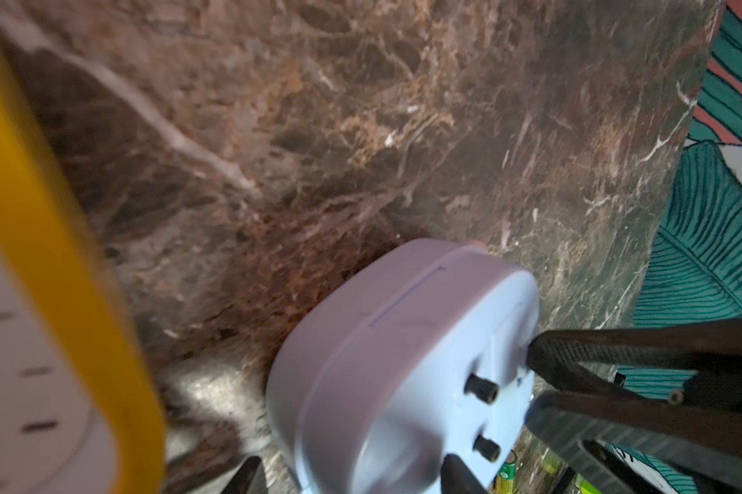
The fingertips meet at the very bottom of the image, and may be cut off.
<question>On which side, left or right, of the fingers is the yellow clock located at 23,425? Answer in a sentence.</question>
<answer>The yellow clock located at 23,425 is positioned to the gripper's left.</answer>
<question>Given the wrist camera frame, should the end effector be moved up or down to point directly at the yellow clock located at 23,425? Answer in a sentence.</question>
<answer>Going by the hand-eye camera, the hand must shift toward the yellow clock located at 23,425 up.</answer>
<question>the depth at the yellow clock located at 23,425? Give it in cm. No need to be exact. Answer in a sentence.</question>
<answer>From the viewpoint of this photo, the yellow clock located at 23,425 is 4 centimetres away.</answer>
